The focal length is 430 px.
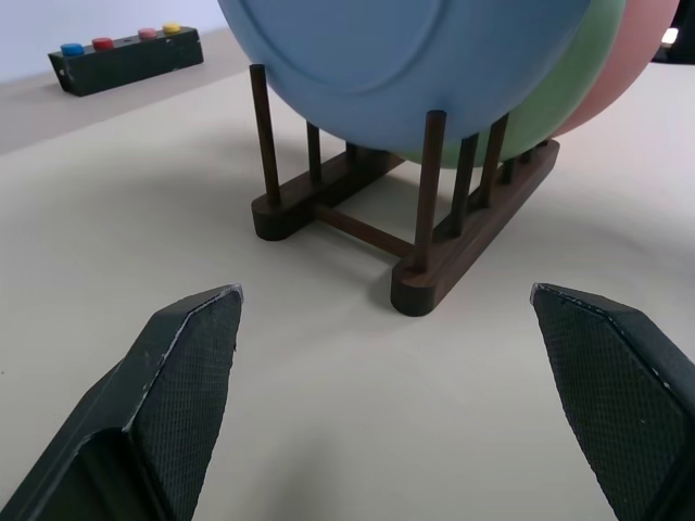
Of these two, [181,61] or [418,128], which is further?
[181,61]

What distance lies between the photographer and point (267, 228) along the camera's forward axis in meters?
0.260

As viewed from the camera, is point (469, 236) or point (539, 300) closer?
point (539, 300)

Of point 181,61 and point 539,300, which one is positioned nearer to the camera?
point 539,300

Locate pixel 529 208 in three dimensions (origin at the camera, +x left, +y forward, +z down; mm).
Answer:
(-126, 296, -37)

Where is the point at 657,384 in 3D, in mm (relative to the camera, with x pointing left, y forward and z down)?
(-45, 62, 18)

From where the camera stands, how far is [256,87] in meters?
0.229

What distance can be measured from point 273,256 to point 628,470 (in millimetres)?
206

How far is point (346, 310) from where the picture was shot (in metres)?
0.217

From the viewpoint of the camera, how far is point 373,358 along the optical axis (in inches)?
7.61

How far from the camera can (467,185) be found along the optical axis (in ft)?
0.720

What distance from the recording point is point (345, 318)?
8.39 inches

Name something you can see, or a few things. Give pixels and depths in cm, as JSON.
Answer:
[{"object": "wooden dish rack", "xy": [427, 217], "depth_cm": 20.0}, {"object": "black box", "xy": [128, 58], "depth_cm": 51.5}]

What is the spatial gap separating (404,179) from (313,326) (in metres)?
0.163

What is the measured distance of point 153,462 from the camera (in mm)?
60

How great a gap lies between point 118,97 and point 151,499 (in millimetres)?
526

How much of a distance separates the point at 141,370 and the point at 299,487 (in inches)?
3.90

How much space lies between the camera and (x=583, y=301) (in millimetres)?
83
